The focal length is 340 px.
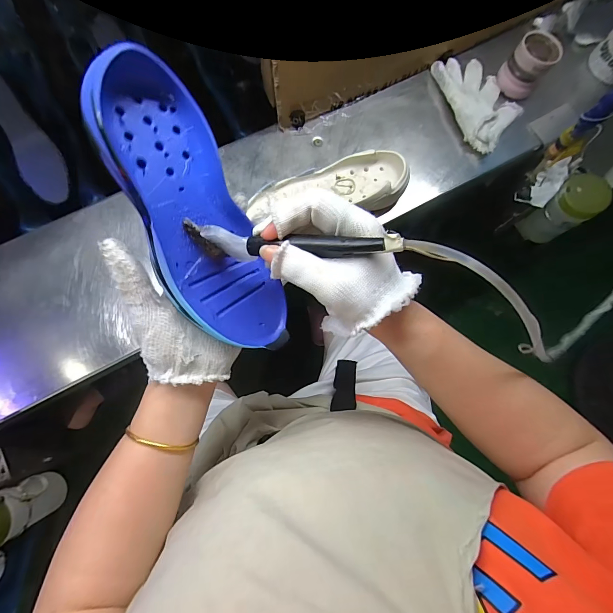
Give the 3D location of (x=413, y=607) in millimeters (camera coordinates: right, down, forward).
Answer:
(47, 133, 149)

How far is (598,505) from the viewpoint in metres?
0.207

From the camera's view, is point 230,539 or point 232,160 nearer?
point 230,539

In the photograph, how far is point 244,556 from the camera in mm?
172

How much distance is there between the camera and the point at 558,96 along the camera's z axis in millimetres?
629

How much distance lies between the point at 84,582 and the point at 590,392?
1474 mm

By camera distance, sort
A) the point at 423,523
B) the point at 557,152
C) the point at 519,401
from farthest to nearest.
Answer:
the point at 557,152, the point at 519,401, the point at 423,523

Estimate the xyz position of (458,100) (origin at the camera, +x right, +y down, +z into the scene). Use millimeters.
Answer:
(250, -340, 556)

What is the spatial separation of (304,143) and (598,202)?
1.698 ft

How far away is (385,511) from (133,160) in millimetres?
279

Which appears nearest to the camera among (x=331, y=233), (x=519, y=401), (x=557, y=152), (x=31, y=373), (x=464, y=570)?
(x=464, y=570)

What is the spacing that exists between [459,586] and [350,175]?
0.489m

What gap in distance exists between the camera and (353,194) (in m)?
0.511

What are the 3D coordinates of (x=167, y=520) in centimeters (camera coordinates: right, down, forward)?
(-11.6, 17.7, 28.0)

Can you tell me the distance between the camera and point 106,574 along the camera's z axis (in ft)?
0.810

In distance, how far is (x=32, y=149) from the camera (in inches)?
21.39

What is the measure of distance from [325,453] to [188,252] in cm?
18.6

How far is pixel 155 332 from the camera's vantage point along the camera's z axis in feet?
0.872

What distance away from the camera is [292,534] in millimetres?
183

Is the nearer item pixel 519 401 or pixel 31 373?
pixel 519 401

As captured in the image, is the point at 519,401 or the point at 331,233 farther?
the point at 519,401

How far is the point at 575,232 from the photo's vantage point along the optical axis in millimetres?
956

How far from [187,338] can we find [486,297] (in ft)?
4.087
